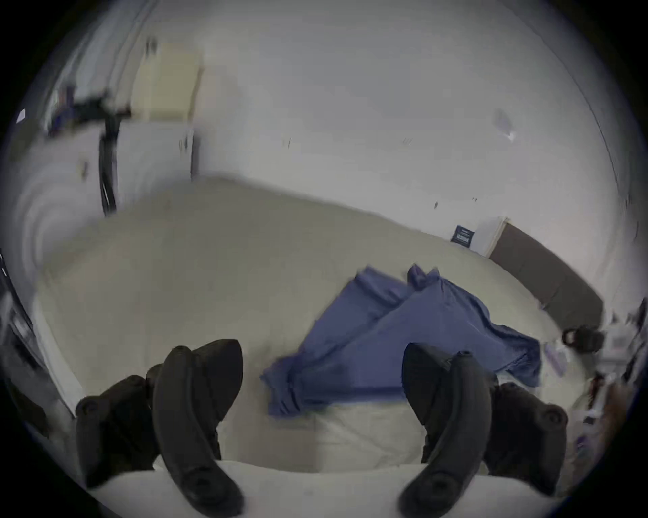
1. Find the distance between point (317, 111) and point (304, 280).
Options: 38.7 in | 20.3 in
38.7 in
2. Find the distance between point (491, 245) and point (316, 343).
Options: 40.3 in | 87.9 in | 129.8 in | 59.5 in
59.5 in
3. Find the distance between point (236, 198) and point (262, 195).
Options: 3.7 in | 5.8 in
5.8 in
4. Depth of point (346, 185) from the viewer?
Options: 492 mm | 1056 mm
1056 mm
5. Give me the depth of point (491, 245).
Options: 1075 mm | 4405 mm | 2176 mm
1075 mm
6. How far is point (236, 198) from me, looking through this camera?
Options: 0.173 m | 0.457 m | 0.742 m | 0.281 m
0.742 m
